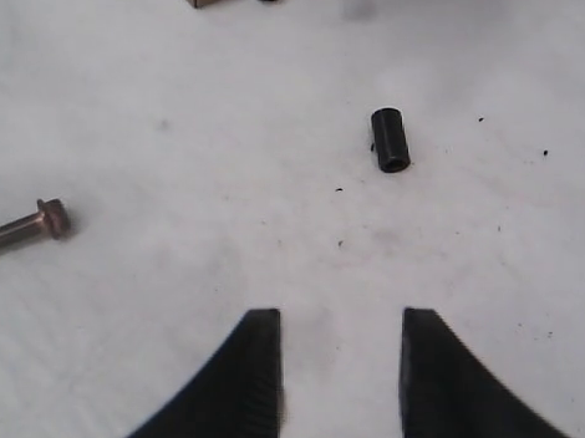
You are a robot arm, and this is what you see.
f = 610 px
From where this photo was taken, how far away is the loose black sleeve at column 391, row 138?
340 mm.
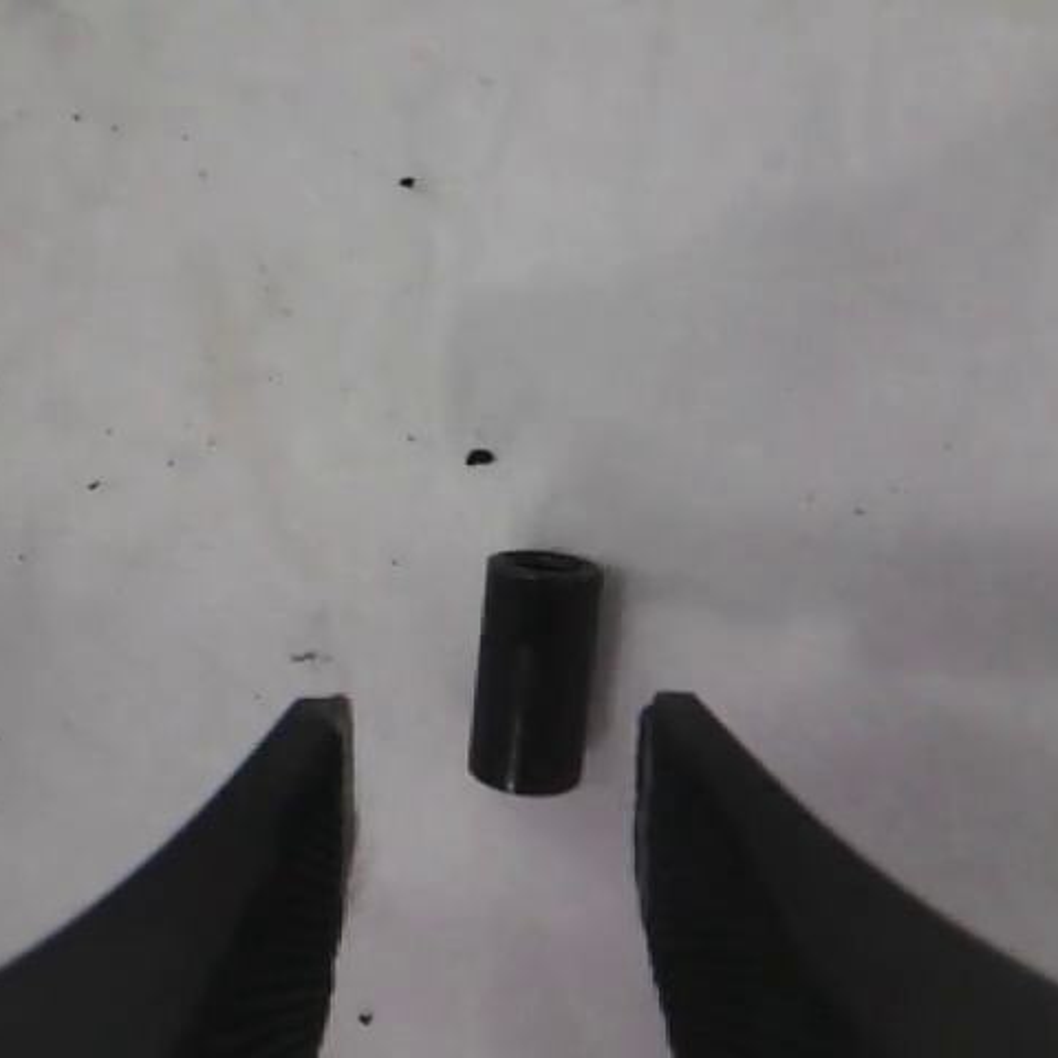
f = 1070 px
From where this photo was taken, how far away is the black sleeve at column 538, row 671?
159 mm.
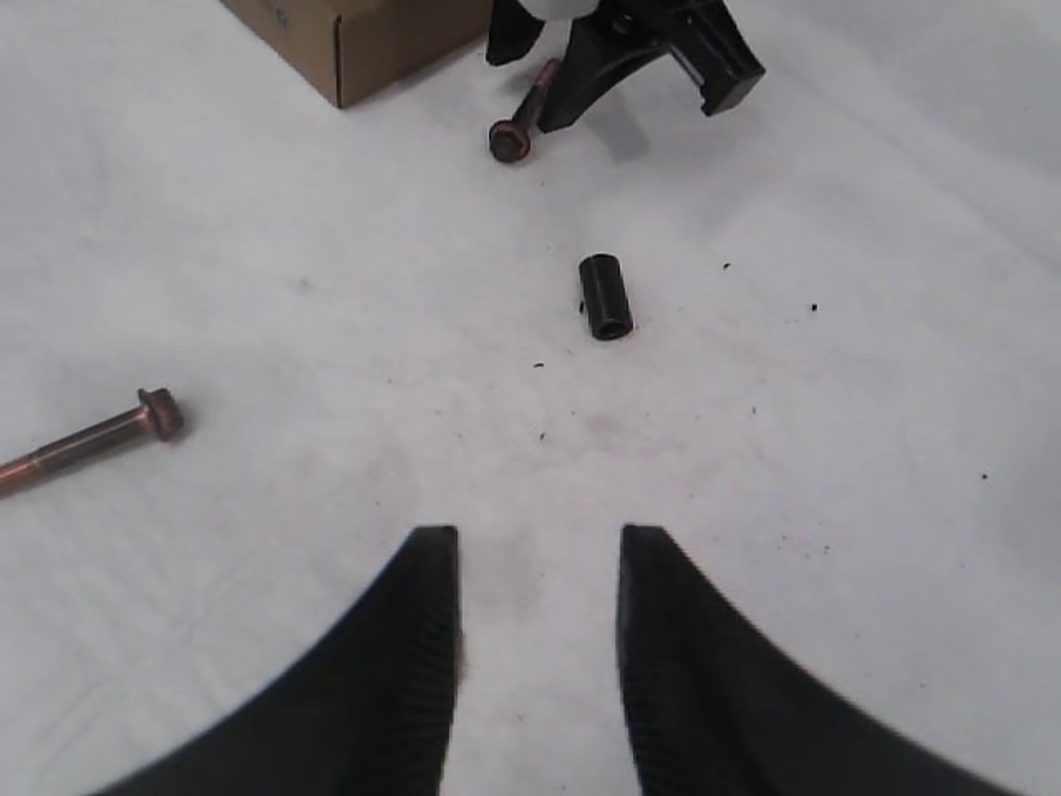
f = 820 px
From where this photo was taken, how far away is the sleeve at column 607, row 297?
339 mm.
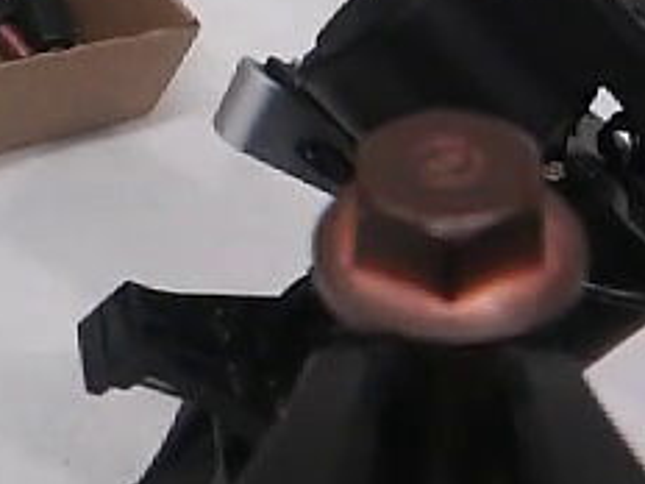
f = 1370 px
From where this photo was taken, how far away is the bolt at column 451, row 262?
93 mm.
